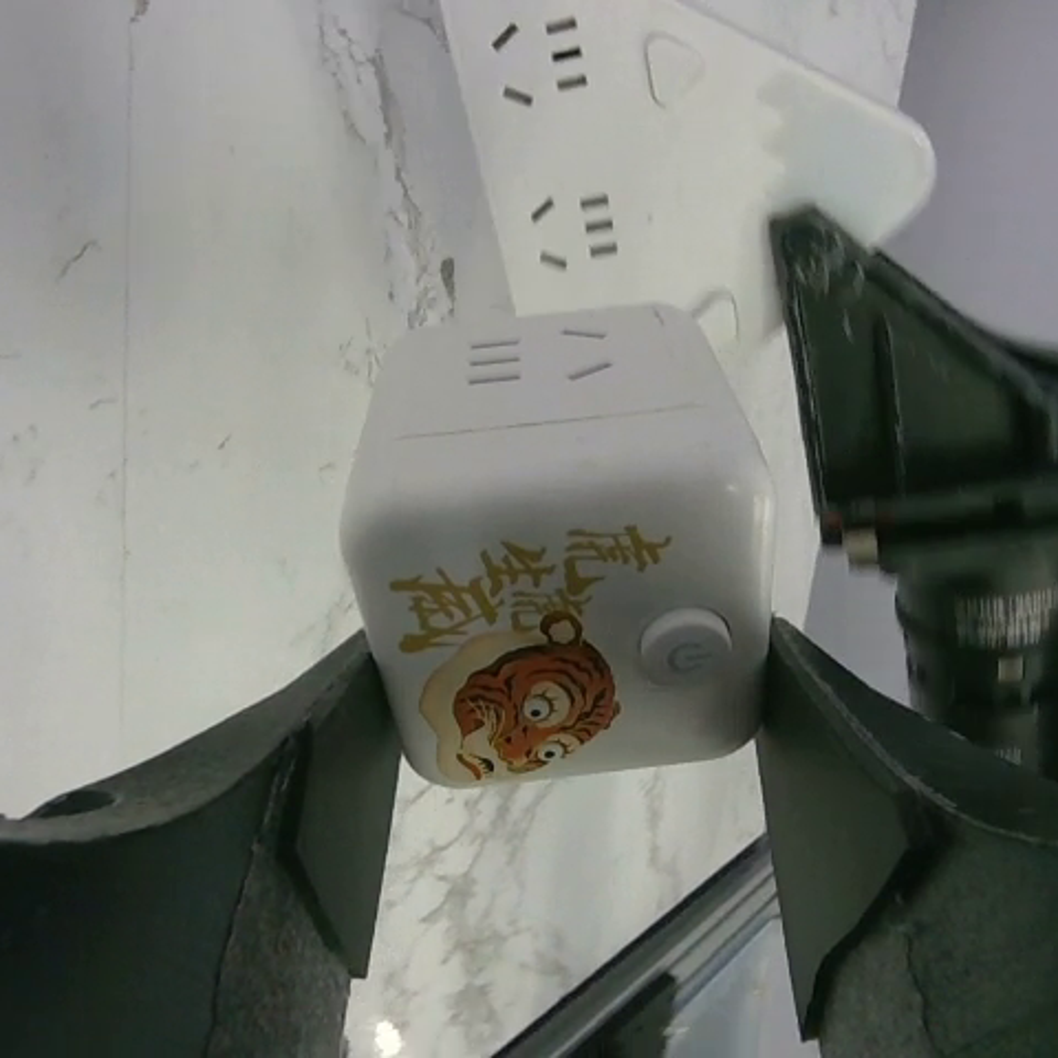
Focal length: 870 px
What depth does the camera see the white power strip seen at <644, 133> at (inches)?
Approximately 8.5 in.

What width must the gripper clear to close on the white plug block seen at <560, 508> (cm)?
Approximately 5.5 cm.

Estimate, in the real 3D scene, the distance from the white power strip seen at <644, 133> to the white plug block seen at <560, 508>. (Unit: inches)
Approximately 5.8 in.

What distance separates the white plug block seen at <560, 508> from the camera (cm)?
Approximately 10.7 cm.

